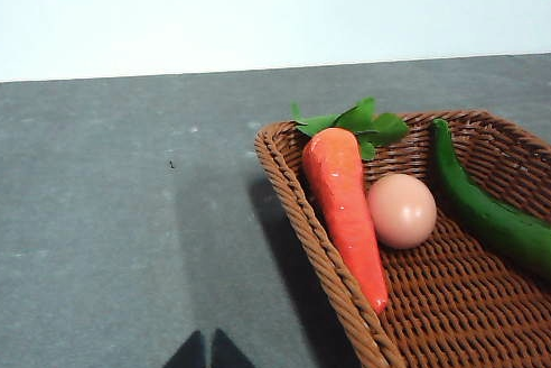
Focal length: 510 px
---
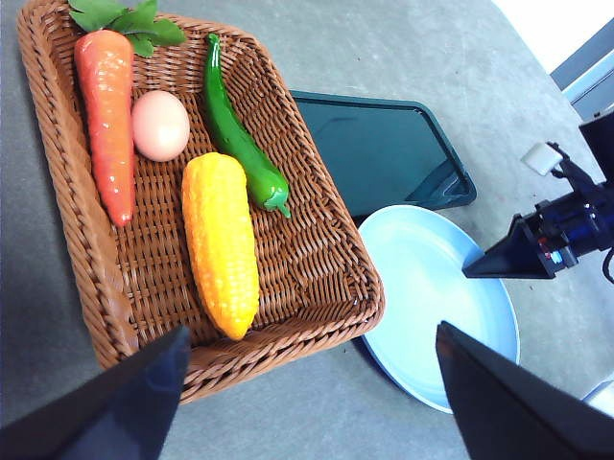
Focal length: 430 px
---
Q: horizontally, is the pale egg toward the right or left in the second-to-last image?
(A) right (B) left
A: A
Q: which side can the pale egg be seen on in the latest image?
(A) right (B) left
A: B
